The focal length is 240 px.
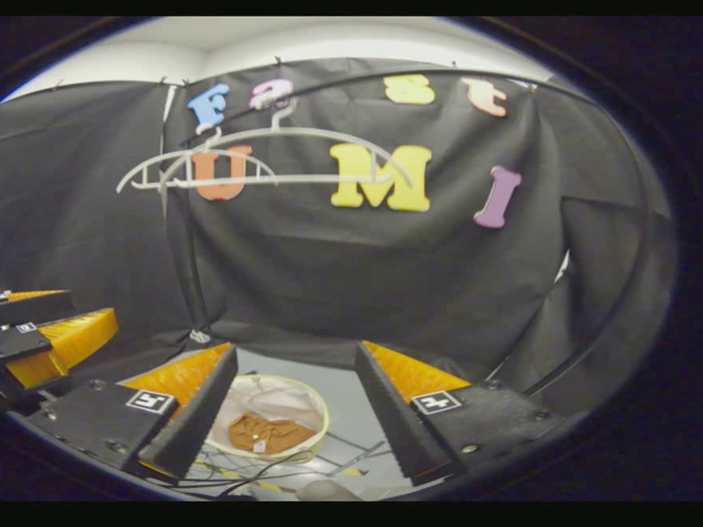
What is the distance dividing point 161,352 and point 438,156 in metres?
1.810

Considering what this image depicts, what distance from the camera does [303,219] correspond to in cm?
96.0

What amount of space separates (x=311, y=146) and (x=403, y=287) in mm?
720

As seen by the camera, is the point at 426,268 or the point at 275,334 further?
the point at 275,334

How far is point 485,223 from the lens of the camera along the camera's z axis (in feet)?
2.329

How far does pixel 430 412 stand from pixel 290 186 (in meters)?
0.965

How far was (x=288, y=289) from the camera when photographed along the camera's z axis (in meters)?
1.149

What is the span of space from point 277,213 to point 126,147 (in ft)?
2.624

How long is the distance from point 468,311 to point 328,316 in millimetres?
683

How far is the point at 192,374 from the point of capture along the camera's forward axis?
8.3 cm

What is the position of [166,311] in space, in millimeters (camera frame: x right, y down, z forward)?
(-911, 266, 916)

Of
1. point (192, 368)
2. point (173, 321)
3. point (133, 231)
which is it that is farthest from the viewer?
point (173, 321)

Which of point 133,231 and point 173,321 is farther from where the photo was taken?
point 173,321

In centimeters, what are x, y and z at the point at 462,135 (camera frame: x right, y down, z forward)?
(42.9, -50.2, 61.9)

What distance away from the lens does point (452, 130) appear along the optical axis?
0.625 m

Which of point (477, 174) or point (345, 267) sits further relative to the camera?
point (345, 267)

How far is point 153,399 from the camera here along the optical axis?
1.93 inches

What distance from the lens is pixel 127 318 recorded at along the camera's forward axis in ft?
2.574

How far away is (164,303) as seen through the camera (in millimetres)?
891

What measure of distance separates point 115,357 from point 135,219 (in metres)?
0.998

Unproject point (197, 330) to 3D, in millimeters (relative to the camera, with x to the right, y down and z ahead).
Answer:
(-826, 420, 1070)

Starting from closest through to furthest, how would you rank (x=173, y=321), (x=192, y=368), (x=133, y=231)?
(x=192, y=368), (x=133, y=231), (x=173, y=321)

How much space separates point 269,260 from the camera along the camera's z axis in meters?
1.089
